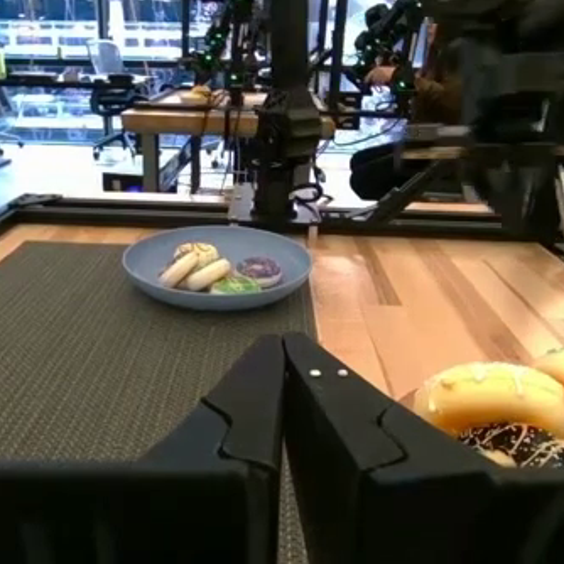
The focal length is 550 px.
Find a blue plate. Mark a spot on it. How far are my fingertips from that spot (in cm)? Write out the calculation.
Where the fingertips would meet: at (286, 361), depth: about 11.0 cm
Blue plate: at (240, 242), depth: about 67.5 cm
Forward = object depth - fingertip depth = 67.5 - 11.0 = 56.5 cm
Right of the fingertips: about -0.4 cm
Down from the fingertips: about -4.8 cm
Straight-line distance = sqrt(forward^2 + right^2 + down^2) = sqrt(56.5^2 + (-0.4)^2 + (-4.8)^2) = 56.7 cm
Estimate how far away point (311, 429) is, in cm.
8.0
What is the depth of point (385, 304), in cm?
56.1
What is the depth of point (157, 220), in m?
0.786
